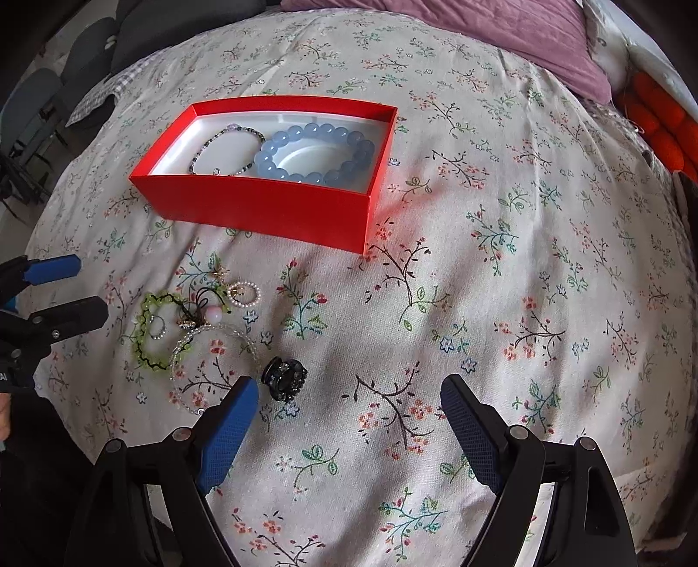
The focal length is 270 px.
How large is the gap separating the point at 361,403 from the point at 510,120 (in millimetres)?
340

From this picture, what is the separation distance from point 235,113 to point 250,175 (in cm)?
8.1

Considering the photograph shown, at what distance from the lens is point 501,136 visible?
212 millimetres

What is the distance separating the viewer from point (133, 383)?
0.138 m

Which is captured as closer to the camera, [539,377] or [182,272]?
[539,377]

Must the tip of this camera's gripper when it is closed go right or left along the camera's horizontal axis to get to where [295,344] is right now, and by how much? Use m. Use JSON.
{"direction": "left", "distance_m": 0.033}

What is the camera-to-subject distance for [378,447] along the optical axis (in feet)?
0.439

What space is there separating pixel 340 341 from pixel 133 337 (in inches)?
6.07

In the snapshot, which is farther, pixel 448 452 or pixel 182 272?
pixel 182 272

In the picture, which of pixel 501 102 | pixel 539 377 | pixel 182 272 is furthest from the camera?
pixel 501 102

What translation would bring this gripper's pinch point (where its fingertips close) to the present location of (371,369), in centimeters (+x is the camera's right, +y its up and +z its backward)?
(1.1, 0.2, -1.8)

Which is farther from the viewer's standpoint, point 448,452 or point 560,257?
point 560,257

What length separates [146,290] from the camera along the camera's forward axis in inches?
6.40

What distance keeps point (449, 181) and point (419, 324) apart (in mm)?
124

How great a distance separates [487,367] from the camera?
14.6 cm

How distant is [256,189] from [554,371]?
0.221 m

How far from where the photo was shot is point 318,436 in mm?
134

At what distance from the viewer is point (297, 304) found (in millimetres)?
162

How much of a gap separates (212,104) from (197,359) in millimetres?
206

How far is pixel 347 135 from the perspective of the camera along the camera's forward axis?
153 millimetres

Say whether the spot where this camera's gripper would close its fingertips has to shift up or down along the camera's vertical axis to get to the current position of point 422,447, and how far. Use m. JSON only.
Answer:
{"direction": "down", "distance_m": 0.042}

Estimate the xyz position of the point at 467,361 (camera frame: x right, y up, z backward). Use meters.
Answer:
(0.070, -0.033, -0.148)

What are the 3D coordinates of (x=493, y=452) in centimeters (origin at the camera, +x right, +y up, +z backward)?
(4.2, -4.3, -6.3)

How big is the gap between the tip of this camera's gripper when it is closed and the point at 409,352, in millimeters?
41

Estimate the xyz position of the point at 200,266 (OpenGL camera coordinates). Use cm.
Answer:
(-10.8, 2.9, -17.0)

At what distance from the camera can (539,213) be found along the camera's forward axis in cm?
18.5

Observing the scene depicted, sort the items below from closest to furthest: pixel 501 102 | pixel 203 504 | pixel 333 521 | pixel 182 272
pixel 203 504 < pixel 333 521 < pixel 182 272 < pixel 501 102
